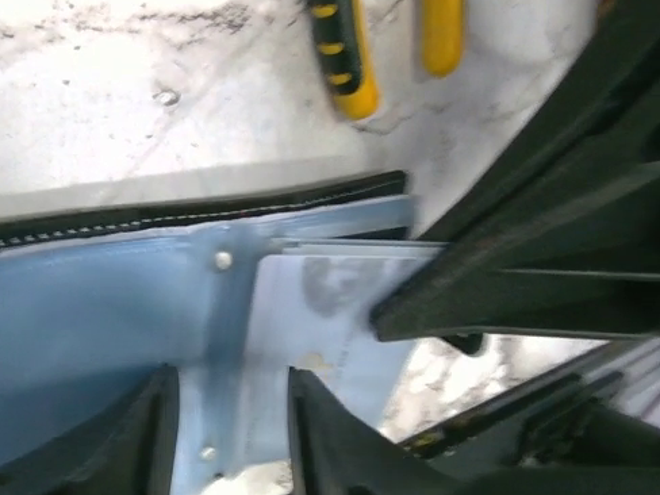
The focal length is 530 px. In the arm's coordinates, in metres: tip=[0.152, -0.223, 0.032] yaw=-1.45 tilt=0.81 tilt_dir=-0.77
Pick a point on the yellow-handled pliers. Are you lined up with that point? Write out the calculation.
Yellow-handled pliers: pixel (334, 2)
Spot straight below the gripper: (209, 365)
Offset right in the picture ≈ 0.040 m
Offset up in the picture ≈ 0.097 m
Picture right, in the arm's axes = (cos(yaw), sin(yaw)) = (cos(-1.45), sin(-1.45)) = (0.121, -0.993)
Picture up, in the arm's axes = (-sin(yaw), cos(yaw)) = (0.993, 0.121)
Move = offset right · picture right + offset up · picture up = 0.040 · (0.121, -0.993) + 0.097 · (0.993, 0.121) = (0.101, -0.028) m
New position = tip + move = (0.152, -0.223) + (0.101, -0.028) = (0.253, -0.251) m
Length of the move = √(0.101² + (-0.028)²) = 0.105 m
Lined up (within 0.02 m)? 0.105 ≥ 0.02, so no
